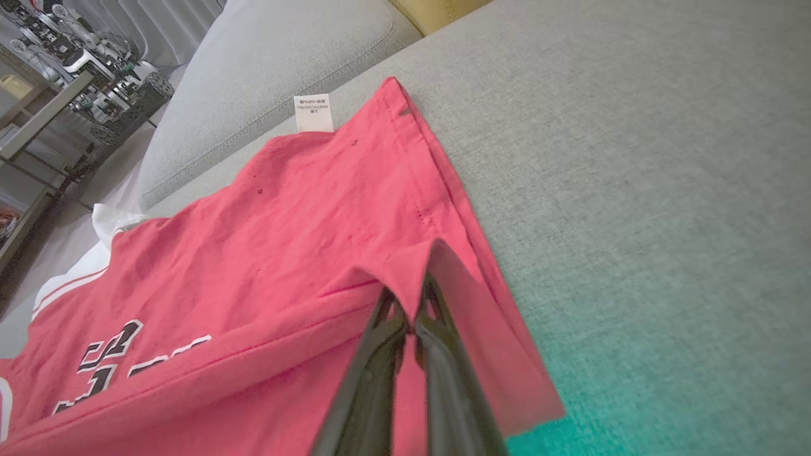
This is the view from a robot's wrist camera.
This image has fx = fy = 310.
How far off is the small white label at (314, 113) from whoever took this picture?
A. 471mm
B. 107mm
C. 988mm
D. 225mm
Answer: D.
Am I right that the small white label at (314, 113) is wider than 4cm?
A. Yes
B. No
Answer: B.
